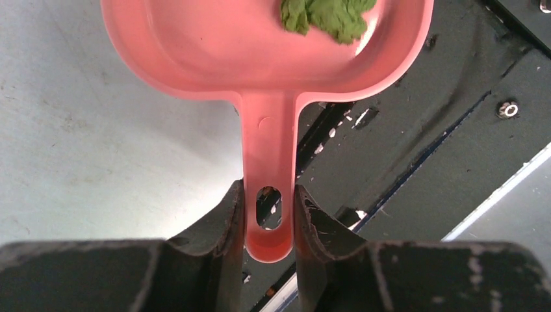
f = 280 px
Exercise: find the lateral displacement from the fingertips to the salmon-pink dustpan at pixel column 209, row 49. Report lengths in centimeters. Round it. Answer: 3 cm to the left
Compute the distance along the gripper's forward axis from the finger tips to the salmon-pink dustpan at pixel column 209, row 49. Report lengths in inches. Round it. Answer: 2 in
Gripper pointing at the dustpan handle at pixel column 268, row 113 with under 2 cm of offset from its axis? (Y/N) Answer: N
